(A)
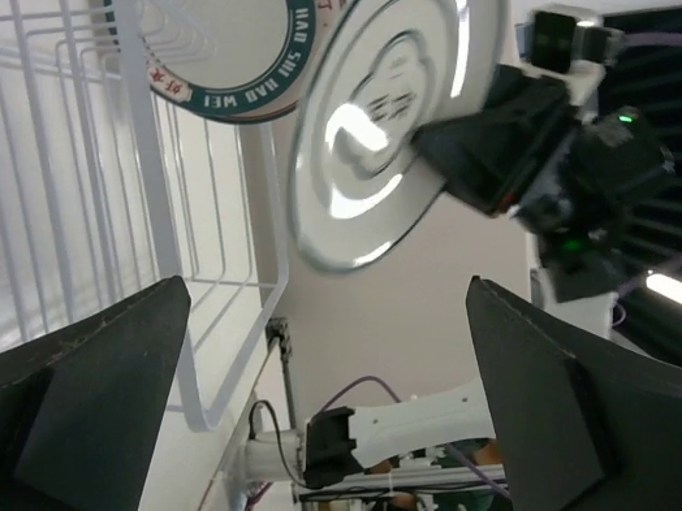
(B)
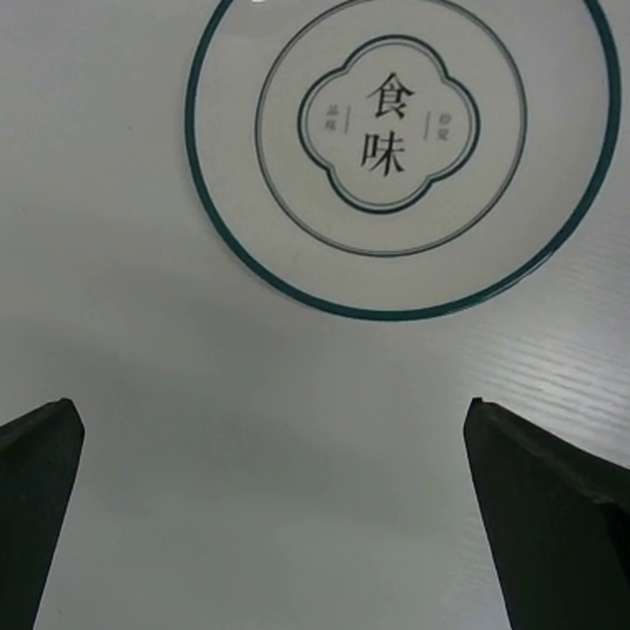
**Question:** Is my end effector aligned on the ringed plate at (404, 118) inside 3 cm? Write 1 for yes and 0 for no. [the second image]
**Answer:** 0

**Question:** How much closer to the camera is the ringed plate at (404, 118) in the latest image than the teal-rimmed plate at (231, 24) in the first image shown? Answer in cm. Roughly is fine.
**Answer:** 17

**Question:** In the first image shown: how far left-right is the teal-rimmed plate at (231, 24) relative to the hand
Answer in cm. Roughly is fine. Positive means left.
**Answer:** 9

